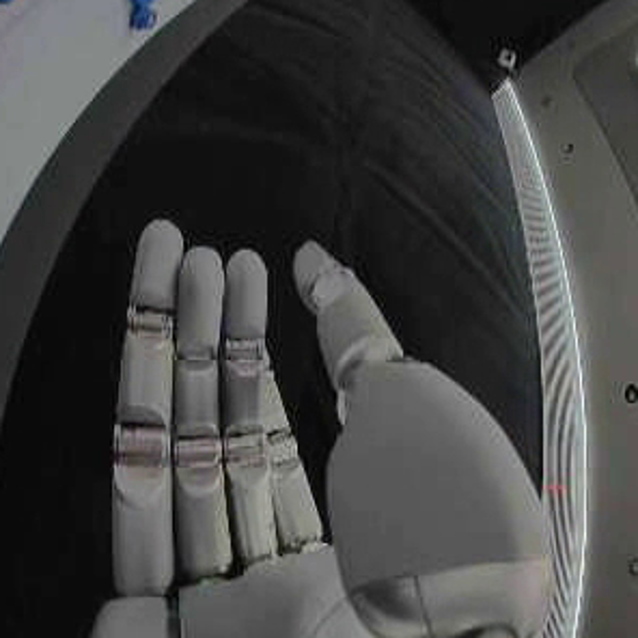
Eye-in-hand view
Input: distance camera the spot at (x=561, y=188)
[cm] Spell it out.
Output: one hundred fifty-three centimetres
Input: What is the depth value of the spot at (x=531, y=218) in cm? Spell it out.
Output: one hundred sixty-three centimetres
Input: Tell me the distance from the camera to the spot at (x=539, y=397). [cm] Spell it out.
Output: one hundred nineteen centimetres
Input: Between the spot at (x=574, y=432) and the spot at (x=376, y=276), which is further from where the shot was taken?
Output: the spot at (x=574, y=432)
